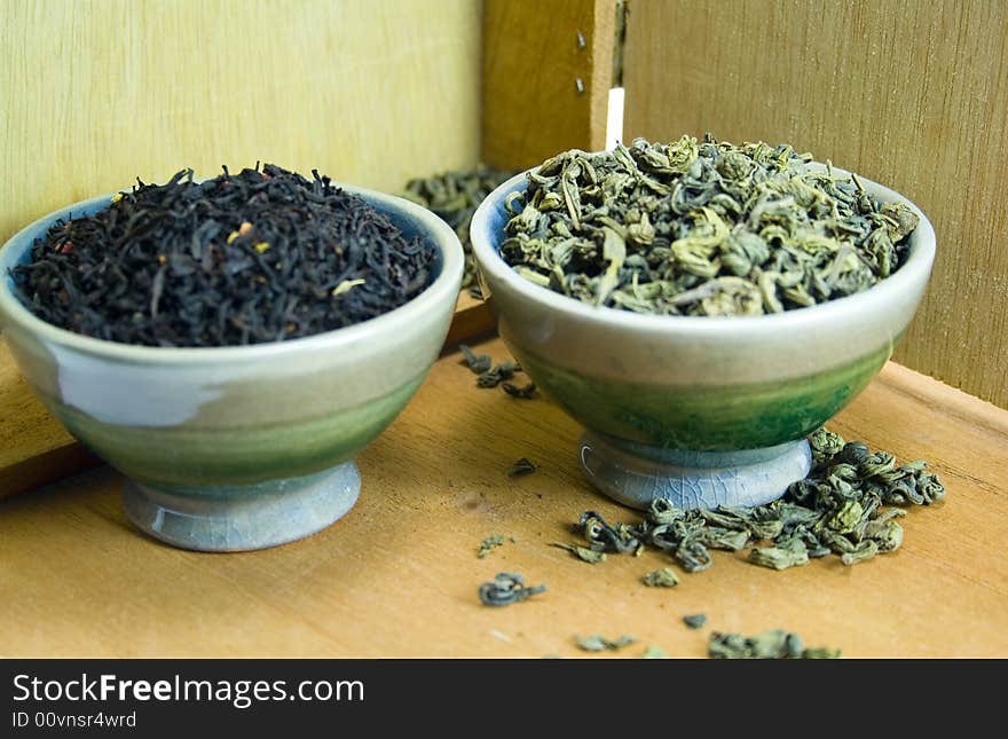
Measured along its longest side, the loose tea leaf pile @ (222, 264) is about 8.6 centimetres.
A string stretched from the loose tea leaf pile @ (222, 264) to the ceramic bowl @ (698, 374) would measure 9.8 centimetres.
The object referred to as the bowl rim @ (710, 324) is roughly 9.0 centimetres long.
